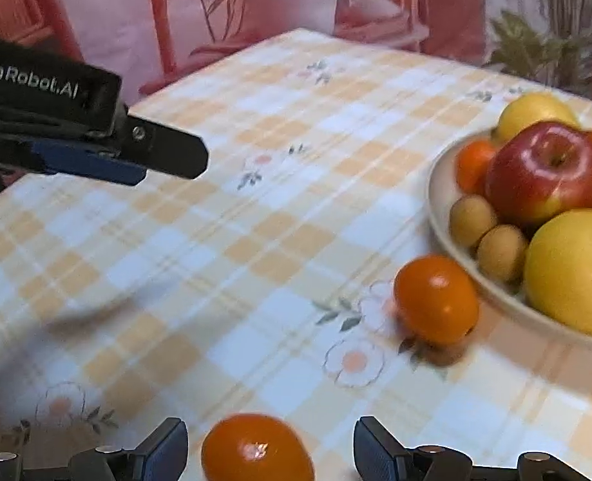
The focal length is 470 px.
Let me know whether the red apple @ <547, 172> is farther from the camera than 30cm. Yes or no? No.
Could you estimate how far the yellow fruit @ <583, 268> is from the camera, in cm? 16.3cm.
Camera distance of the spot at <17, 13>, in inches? 21.7in.
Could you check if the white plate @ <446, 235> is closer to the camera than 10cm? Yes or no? No.
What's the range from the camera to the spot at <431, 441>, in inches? 6.8in.
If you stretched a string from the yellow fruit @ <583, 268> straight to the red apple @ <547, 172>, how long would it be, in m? 0.063m.
